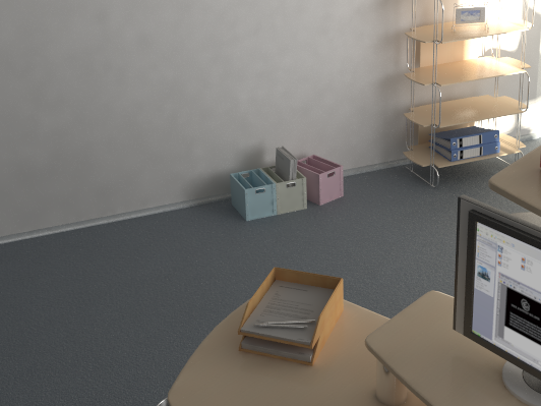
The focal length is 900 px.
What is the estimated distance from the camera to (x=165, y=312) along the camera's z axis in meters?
4.25

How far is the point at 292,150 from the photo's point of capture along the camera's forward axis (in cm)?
543

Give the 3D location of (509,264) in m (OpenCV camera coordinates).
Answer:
(0.55, 0.14, 2.16)

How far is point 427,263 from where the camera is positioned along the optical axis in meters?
4.61

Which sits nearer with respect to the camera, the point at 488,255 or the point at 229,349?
the point at 488,255

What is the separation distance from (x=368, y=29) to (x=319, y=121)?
613 mm

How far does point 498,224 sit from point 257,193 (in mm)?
2974

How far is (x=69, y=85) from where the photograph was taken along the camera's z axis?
475 cm

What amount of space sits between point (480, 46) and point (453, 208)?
113 cm

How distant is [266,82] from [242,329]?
274 cm

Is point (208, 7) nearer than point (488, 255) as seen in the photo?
No

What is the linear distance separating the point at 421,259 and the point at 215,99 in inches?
57.1

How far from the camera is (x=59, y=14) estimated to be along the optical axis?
15.0 ft

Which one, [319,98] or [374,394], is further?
[319,98]

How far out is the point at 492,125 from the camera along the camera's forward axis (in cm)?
591

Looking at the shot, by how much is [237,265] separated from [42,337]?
3.52 feet

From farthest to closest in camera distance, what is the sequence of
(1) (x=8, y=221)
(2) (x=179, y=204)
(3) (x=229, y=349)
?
1. (2) (x=179, y=204)
2. (1) (x=8, y=221)
3. (3) (x=229, y=349)

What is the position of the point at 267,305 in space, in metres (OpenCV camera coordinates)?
(-0.01, 0.31, 2.77)

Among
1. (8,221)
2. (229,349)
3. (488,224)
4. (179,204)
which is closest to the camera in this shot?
(488,224)

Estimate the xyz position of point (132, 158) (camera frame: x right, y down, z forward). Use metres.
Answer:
(-0.78, -0.25, 5.06)

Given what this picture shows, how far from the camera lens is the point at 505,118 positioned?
5922 millimetres

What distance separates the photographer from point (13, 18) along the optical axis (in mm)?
4501

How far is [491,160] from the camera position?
18.9ft
